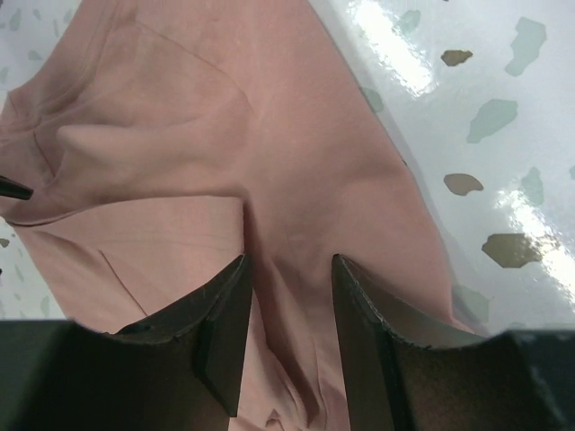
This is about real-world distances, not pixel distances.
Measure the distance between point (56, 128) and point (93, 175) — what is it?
1.87 inches

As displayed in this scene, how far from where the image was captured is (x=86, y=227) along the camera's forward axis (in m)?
0.206

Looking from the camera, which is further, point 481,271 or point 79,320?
point 79,320

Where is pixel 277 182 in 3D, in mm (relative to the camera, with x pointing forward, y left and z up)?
(158, 8, 17)

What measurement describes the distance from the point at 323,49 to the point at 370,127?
0.123 ft

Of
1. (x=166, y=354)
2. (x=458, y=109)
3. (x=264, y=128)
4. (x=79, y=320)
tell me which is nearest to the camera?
(x=166, y=354)

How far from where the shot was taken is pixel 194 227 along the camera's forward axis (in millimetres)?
181

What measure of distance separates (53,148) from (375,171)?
0.656 feet

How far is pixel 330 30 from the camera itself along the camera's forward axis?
150mm

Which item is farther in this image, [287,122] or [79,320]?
[79,320]

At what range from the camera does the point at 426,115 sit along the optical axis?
0.460ft

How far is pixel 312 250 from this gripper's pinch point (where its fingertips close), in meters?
0.015

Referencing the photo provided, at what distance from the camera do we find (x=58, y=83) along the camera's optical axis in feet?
0.709

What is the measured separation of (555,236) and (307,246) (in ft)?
0.315

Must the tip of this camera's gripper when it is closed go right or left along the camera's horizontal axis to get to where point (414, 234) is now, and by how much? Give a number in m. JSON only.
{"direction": "right", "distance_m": 0.050}

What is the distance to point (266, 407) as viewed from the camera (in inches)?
7.03

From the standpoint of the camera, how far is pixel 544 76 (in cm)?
12.3

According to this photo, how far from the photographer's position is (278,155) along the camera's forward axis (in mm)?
155

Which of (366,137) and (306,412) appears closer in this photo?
(366,137)

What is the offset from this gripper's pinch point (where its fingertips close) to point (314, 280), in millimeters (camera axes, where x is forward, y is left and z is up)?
(14, -10, -10)

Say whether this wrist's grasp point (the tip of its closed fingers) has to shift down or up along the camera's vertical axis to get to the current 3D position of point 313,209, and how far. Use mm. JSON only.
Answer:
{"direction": "up", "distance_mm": 23}

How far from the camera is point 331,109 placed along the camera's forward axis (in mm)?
145

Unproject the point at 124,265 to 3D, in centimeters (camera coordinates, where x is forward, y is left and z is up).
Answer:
(21.5, 10.4, -2.7)

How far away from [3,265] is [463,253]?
339 mm

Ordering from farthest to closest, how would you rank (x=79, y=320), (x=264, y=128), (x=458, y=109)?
(x=79, y=320)
(x=264, y=128)
(x=458, y=109)

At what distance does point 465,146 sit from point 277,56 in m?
0.086

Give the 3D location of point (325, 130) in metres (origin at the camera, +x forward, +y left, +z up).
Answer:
(0.146, -0.013, 0.037)
